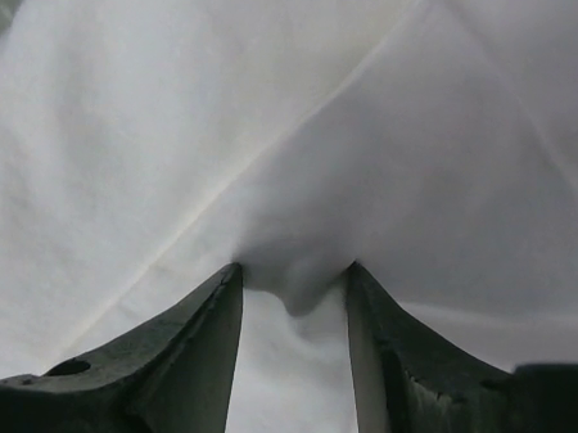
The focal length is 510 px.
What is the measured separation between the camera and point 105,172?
0.150m

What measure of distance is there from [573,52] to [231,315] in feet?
0.338

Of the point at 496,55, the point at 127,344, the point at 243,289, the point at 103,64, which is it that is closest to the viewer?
the point at 127,344

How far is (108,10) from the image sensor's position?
0.413ft

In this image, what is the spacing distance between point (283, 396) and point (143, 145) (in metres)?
0.098

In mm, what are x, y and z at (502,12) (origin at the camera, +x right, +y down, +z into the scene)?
(47, -45, 108)

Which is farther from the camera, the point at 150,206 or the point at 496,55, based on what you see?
the point at 150,206

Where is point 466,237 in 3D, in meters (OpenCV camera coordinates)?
(0.048, 0.006, 0.134)

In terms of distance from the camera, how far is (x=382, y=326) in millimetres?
96

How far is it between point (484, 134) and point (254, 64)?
5.9 cm

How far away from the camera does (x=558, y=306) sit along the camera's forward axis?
14.2cm

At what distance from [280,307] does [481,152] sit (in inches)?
3.01

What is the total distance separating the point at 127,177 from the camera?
0.487 ft

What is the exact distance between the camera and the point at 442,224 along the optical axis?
0.437 feet

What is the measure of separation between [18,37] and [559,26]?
13.3 centimetres

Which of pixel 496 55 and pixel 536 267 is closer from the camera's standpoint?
pixel 496 55

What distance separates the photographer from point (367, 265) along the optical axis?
0.143 m

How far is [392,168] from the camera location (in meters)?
0.127

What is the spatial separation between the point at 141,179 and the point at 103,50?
0.036 meters

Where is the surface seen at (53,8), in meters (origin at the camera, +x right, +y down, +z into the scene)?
(-0.059, -0.052, 0.128)

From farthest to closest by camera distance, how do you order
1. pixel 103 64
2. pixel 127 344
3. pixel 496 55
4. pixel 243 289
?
pixel 243 289, pixel 103 64, pixel 496 55, pixel 127 344

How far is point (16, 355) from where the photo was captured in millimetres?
198

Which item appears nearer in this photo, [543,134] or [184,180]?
[543,134]
